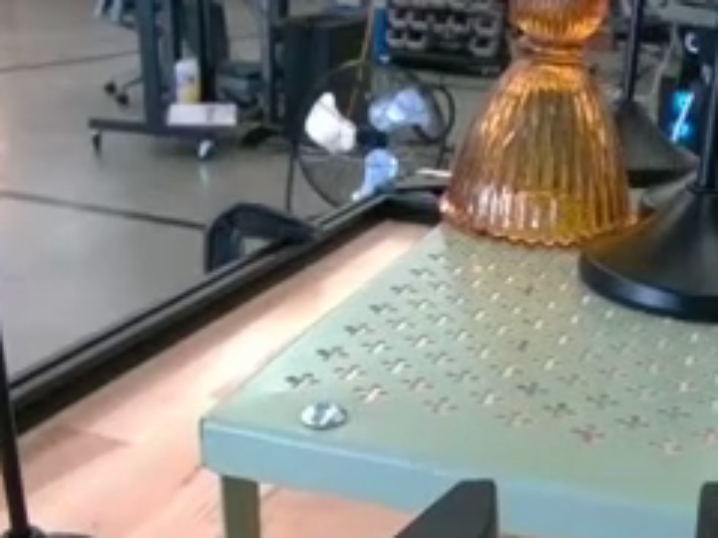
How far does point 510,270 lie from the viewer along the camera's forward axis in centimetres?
29.1

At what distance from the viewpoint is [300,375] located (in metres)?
0.23

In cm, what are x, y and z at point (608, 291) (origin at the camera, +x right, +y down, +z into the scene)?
(7.2, 0.6, 27.1)

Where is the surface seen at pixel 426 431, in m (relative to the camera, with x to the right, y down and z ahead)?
(0.015, 0.035, 0.205)

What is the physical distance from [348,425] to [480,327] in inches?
2.30

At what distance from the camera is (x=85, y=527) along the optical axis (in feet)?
1.34

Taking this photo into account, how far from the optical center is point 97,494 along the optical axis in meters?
0.43

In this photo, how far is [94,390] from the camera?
0.52 m

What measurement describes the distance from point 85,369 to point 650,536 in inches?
15.73

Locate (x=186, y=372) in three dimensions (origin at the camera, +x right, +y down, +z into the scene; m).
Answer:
(-0.089, 0.056, 0.533)

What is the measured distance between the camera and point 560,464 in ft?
0.63

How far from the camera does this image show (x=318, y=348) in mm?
246

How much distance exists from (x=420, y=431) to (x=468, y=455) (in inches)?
0.56

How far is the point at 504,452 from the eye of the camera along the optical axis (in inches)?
7.70

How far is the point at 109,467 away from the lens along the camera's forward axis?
17.70 inches
